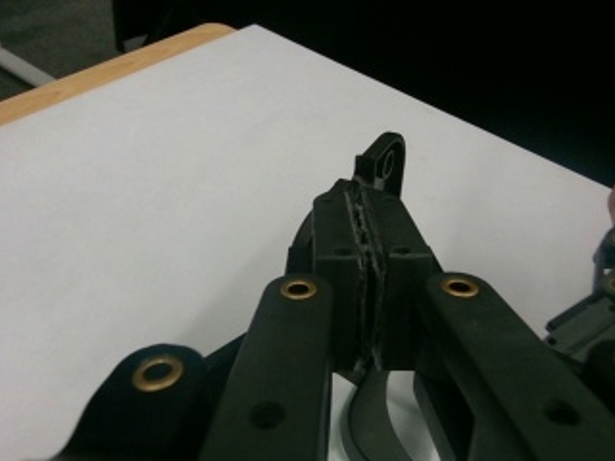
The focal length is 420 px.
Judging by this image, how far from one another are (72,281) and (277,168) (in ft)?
0.59

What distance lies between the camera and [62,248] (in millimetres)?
271

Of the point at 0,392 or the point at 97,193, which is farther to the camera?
the point at 97,193

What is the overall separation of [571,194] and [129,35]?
31.76 inches

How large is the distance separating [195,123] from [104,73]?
0.11m

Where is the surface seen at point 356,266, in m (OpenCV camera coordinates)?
(0.010, 0.007, 0.084)

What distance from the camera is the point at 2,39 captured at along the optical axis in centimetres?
209.3

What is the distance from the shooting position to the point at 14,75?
1.91 meters

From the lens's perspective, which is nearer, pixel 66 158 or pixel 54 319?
pixel 54 319

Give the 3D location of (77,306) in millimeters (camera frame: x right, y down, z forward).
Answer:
(-134, 44, 248)

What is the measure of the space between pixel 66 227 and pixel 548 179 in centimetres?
44.6

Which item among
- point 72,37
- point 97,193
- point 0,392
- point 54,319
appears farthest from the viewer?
point 72,37

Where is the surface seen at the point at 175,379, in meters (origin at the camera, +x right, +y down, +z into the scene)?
(-0.018, 0.021, 0.058)

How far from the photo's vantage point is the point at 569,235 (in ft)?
1.23

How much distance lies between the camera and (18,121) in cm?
34.4

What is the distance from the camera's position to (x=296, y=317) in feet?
0.23

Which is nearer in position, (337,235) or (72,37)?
(337,235)

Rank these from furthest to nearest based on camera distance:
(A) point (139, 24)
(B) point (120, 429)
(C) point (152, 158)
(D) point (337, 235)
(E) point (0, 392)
1. (A) point (139, 24)
2. (C) point (152, 158)
3. (E) point (0, 392)
4. (D) point (337, 235)
5. (B) point (120, 429)

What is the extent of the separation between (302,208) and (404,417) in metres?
0.17

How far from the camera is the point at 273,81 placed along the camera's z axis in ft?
1.53

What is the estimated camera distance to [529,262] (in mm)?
343

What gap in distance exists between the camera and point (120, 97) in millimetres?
392

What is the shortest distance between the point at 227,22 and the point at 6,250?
1.834 feet
